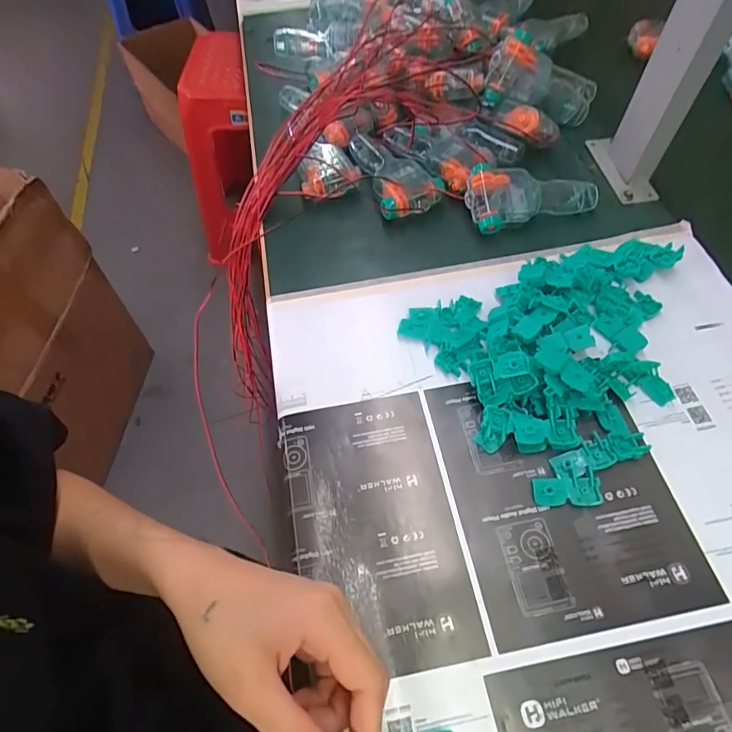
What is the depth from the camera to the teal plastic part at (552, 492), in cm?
32.8
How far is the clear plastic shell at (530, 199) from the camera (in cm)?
46.3
